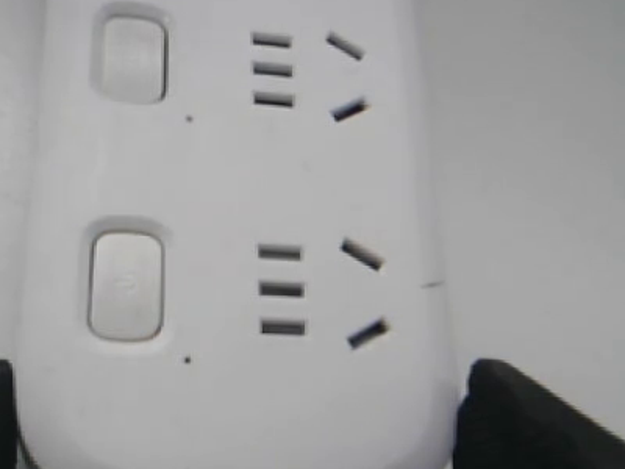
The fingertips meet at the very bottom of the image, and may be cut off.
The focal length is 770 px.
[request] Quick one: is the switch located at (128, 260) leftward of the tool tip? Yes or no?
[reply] yes
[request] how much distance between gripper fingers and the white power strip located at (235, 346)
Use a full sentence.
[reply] The white power strip located at (235, 346) is located 2.3 centimetres from the end effector's fingertips.
